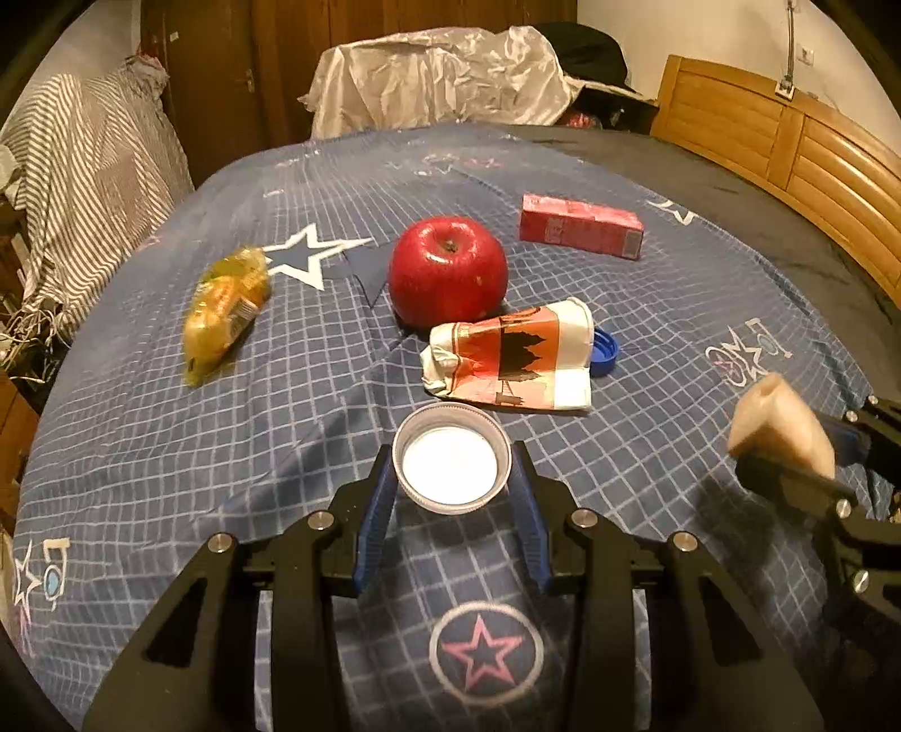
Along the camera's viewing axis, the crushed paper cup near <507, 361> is 17 centimeters out.
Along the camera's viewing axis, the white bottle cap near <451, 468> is 11 centimeters out.
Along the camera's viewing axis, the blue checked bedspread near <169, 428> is 15 centimeters out.
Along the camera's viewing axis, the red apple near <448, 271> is 18 centimeters out.
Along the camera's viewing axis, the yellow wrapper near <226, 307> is 18 centimeters out.
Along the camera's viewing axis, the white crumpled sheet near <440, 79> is 97 centimeters out.
